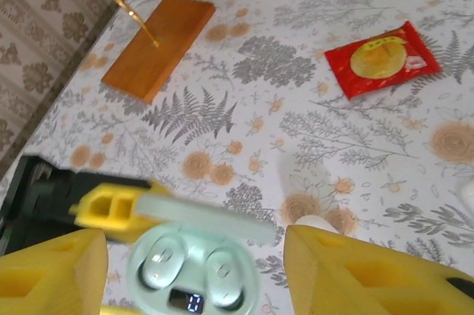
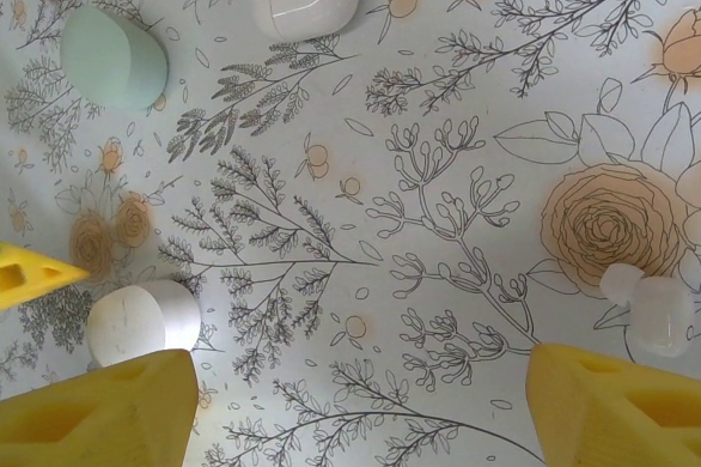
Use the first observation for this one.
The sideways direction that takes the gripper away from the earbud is right.
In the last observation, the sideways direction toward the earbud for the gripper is right.
